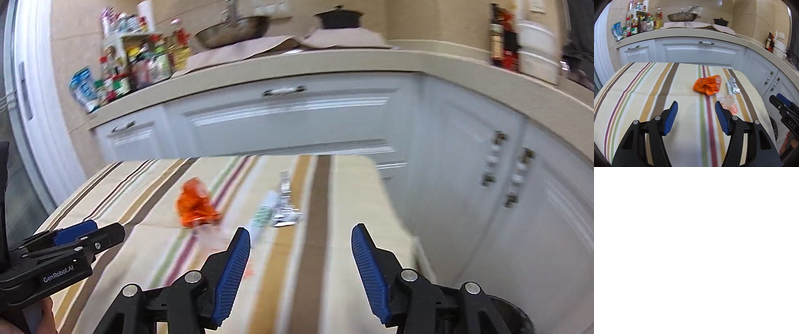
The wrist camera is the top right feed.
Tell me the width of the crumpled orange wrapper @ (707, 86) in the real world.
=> 2.1 inches
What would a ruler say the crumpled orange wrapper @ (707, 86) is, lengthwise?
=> 3.5 inches
